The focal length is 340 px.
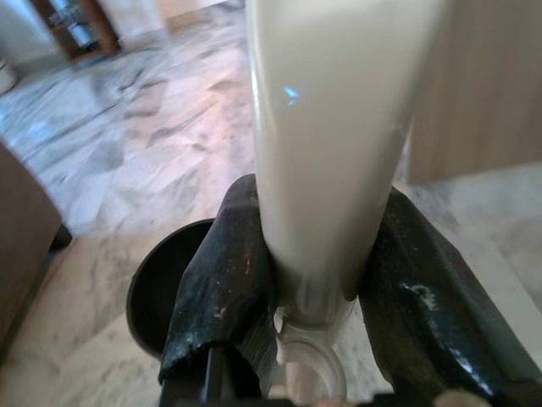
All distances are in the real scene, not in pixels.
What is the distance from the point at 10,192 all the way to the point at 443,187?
46.79 inches

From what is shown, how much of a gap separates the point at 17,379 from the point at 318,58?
1.173 m

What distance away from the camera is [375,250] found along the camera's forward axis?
68 mm

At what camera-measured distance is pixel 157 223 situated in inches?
45.66

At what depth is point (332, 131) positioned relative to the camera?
0.090m

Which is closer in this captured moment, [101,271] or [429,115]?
[429,115]

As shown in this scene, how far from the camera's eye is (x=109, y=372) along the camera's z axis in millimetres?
852

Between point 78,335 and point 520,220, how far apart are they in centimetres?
119.4

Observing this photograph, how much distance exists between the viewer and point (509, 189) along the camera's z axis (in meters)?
0.904

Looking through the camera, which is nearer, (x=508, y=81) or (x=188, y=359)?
(x=188, y=359)

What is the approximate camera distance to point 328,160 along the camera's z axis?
9.2cm

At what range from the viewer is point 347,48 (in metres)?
0.081

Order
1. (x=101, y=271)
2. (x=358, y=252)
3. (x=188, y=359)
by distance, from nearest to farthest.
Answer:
1. (x=358, y=252)
2. (x=188, y=359)
3. (x=101, y=271)

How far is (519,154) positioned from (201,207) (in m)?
0.942

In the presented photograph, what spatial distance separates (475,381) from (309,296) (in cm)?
4.6

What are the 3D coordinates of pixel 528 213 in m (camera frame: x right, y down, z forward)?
(0.639, 0.036, 0.855)

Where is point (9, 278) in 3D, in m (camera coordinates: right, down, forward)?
(-0.685, 0.208, 0.896)

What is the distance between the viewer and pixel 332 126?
3.54 inches

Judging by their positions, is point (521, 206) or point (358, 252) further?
point (521, 206)

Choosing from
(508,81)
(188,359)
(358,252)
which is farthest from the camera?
(508,81)

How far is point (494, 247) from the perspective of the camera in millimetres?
827

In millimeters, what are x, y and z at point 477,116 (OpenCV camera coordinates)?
(500, -201, 837)
